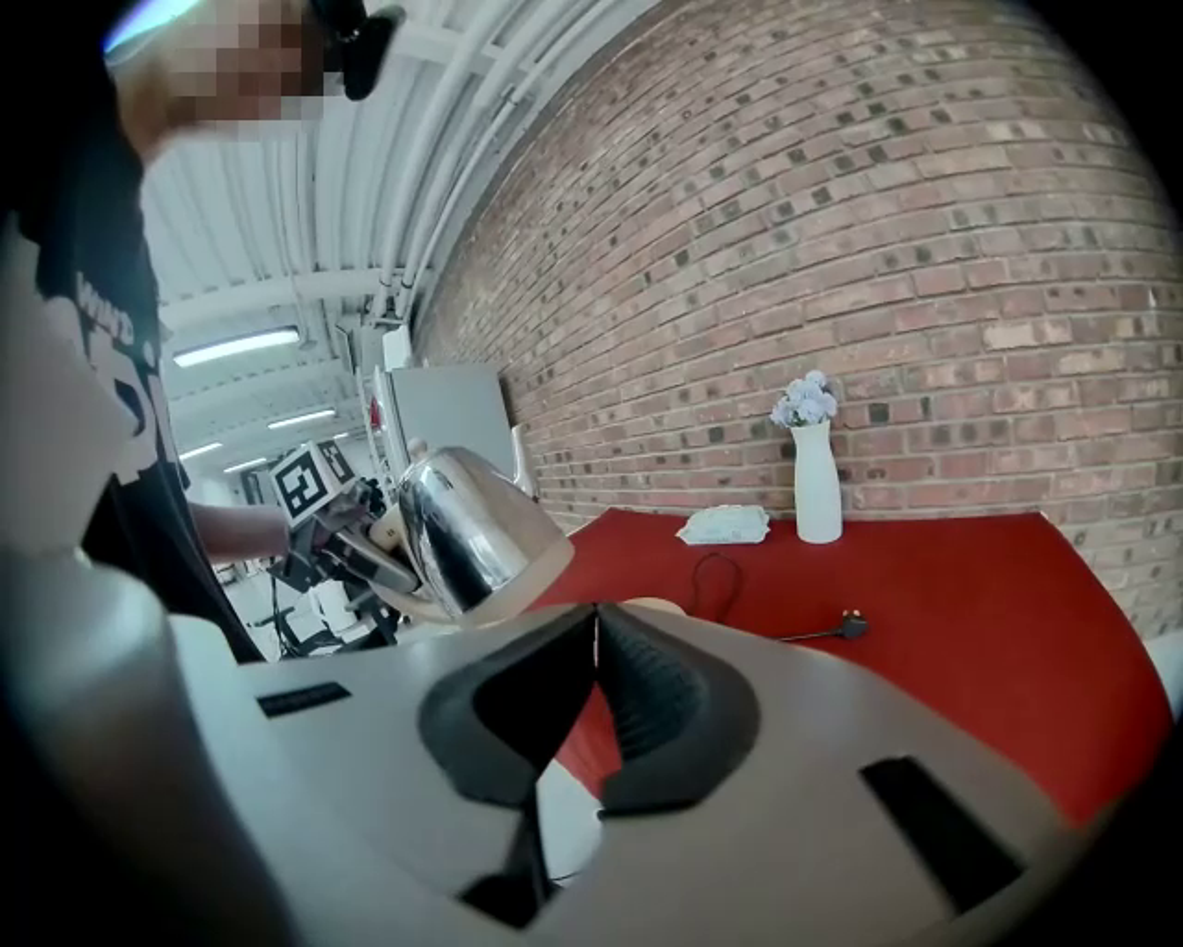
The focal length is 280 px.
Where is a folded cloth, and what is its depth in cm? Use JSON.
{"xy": [723, 526], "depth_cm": 59.6}
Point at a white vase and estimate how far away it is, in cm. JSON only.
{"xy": [816, 483], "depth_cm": 46.3}
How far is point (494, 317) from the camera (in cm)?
135.7
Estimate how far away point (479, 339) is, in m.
1.543
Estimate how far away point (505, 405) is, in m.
1.466
